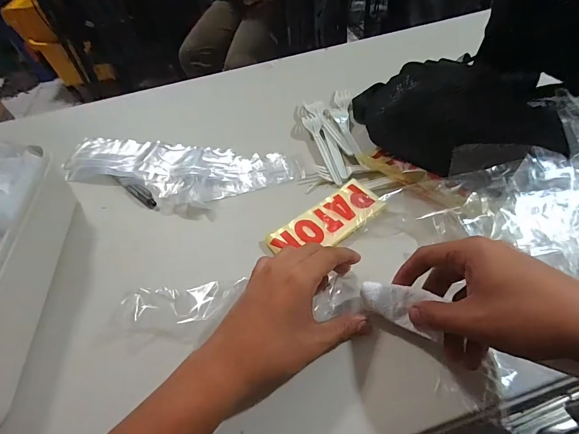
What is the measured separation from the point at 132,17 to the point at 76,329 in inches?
60.76

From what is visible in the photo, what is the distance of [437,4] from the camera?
1045 mm

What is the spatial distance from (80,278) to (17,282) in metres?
0.061

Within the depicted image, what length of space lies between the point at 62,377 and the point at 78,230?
174 mm

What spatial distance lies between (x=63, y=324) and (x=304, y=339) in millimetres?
235

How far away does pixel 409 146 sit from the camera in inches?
15.14

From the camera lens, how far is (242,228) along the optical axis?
0.360m

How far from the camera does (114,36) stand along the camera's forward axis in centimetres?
147.8

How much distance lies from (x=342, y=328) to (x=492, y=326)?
0.102m

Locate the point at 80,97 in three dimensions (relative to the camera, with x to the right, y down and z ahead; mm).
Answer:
(-1301, -743, 2012)

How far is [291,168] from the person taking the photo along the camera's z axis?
0.418 m

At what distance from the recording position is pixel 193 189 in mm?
397

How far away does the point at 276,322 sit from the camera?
0.224 metres

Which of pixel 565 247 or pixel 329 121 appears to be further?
pixel 329 121

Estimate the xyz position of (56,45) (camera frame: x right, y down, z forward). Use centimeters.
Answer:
(-130.5, -96.0, 180.5)

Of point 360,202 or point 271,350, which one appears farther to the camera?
point 360,202

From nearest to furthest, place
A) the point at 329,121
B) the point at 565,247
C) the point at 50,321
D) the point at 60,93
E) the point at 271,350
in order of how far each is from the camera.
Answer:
1. the point at 271,350
2. the point at 565,247
3. the point at 50,321
4. the point at 329,121
5. the point at 60,93

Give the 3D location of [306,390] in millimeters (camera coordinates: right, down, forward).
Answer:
(13, 135, 252)

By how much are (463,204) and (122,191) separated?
39.6cm

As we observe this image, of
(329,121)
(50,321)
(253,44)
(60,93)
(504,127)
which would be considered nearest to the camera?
(50,321)

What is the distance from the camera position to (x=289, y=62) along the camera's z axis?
0.617 meters

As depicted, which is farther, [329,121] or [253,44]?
[253,44]

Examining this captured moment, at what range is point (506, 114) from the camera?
1.153 feet
